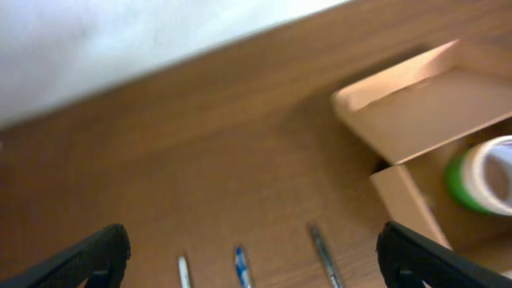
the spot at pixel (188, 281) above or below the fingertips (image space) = below
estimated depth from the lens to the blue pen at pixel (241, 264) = 14.8 inches
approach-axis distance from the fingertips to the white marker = 7.9 inches
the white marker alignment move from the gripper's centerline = left 4.4 inches, down 10.1 inches
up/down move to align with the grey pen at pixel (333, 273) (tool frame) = down 9.6 inches
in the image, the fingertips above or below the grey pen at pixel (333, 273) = above
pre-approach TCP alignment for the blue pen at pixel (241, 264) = left 0.9 inches, down 9.8 inches
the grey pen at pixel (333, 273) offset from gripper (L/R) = right 4.2 inches
